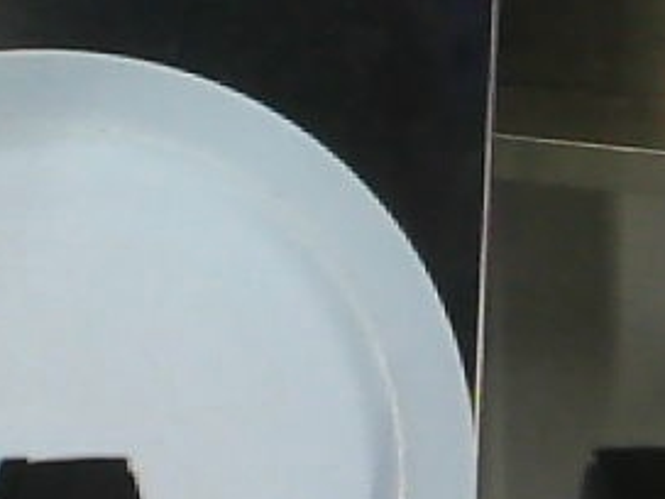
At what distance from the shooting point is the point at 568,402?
114.0 cm

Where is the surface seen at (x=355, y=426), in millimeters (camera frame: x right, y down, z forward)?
(5, 39, 268)

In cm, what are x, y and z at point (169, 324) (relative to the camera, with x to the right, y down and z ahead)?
(-3.7, 1.7, 28.0)

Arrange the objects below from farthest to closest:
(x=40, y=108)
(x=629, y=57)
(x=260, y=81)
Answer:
(x=629, y=57)
(x=260, y=81)
(x=40, y=108)

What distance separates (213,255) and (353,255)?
0.110 feet

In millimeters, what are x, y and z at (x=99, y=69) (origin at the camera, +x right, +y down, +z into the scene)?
(-54, -42, 284)

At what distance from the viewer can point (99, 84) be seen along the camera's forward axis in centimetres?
28.5

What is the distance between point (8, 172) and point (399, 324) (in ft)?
0.321

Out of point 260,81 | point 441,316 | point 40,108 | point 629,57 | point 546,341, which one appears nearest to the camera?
point 441,316

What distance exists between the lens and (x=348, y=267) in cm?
27.6

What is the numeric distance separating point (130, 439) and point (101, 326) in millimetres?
27

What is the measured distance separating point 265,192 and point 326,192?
15 millimetres

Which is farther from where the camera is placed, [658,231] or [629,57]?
[658,231]

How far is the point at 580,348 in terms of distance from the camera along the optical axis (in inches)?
45.91

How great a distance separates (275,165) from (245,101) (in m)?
0.016

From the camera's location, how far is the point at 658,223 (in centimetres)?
123.1

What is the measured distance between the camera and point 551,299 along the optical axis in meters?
1.189

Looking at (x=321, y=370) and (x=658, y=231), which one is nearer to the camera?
(x=321, y=370)

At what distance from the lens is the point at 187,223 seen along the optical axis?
0.939 ft

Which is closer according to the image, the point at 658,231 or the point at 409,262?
the point at 409,262

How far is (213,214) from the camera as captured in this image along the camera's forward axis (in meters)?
0.286

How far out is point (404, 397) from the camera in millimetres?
265
